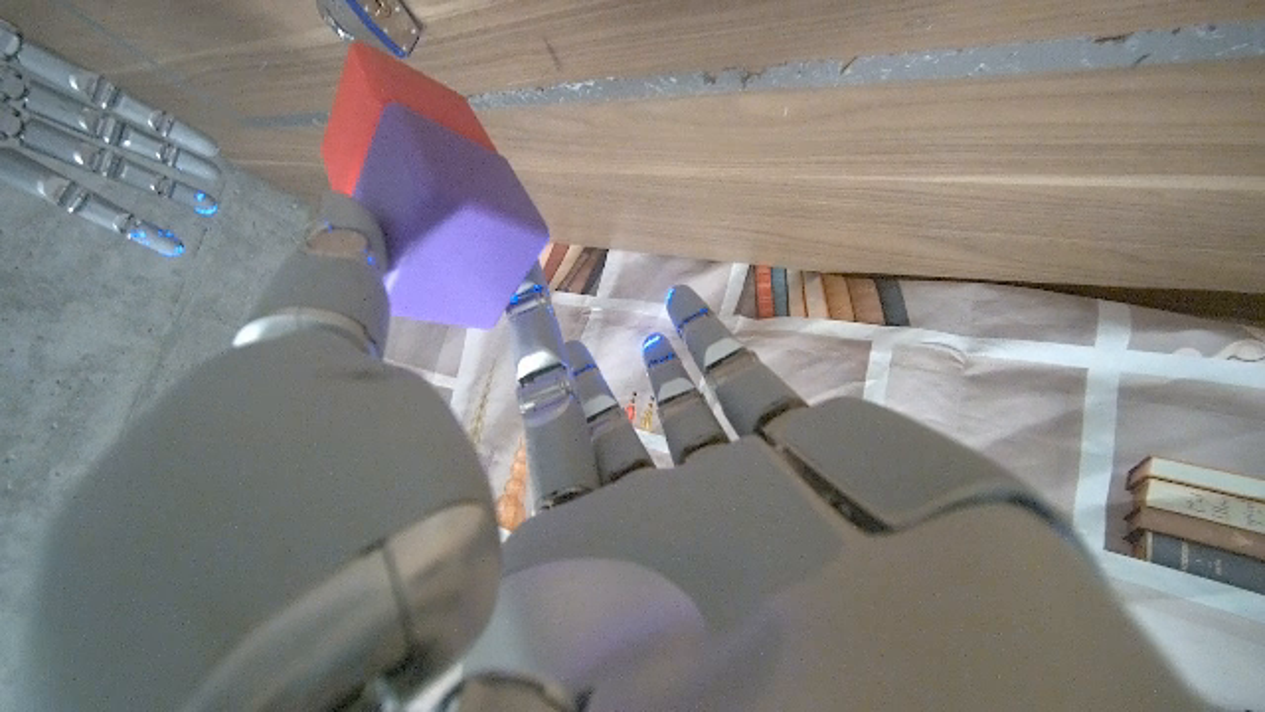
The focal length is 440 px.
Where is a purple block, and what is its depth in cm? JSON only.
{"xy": [441, 190], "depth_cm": 11.2}
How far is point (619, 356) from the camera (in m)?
0.574
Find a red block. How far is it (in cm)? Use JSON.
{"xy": [392, 89], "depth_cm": 13.3}
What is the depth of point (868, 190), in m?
0.348
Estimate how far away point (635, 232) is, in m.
0.540
